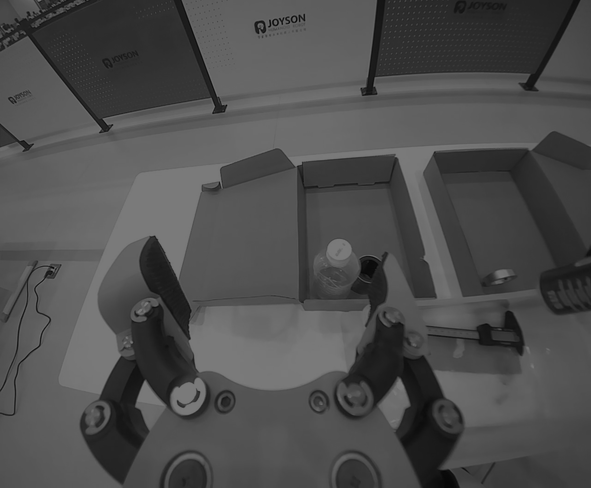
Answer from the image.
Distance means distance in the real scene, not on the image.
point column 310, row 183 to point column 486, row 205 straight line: 39 cm
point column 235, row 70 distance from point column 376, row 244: 231 cm
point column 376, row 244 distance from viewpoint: 46 cm
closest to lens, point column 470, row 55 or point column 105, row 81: point column 470, row 55
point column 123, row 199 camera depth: 180 cm
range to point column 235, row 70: 198 cm
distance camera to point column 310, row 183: 54 cm
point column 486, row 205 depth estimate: 46 cm
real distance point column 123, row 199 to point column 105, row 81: 138 cm
